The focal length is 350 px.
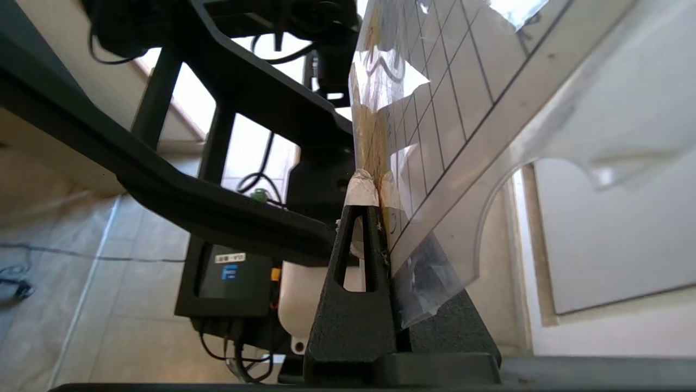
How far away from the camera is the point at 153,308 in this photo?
129.8 cm

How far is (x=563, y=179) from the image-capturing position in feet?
3.250

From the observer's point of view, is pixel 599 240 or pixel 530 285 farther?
pixel 530 285

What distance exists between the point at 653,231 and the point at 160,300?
57.90 inches

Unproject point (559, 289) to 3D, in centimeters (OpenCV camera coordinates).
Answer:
(60.5, 26.7, 101.2)

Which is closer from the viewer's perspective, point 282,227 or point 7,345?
point 282,227

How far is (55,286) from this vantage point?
4.491 ft

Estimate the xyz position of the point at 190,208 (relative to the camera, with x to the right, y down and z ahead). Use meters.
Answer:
(-0.069, 0.005, 0.151)

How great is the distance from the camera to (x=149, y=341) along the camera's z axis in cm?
124.4

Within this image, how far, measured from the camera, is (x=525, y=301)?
46.05 inches

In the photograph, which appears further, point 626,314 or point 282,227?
point 626,314

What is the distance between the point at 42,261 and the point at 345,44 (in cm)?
159.0

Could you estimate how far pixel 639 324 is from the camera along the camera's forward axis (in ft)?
2.008

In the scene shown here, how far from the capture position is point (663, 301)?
61.3 cm

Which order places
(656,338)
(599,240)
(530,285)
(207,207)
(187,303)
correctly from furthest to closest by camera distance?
(530,285) > (599,240) > (656,338) > (187,303) > (207,207)

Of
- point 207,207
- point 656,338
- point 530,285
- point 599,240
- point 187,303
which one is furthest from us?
point 530,285

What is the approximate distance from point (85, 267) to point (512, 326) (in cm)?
167.5

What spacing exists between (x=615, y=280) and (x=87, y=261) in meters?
1.792

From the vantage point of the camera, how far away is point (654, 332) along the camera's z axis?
0.576m

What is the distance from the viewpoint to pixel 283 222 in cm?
17.6

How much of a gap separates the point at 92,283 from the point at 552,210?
171.5cm

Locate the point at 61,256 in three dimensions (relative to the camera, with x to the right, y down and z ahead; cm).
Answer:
(-117.7, 23.9, 140.7)

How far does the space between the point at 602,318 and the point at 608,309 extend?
0.193ft
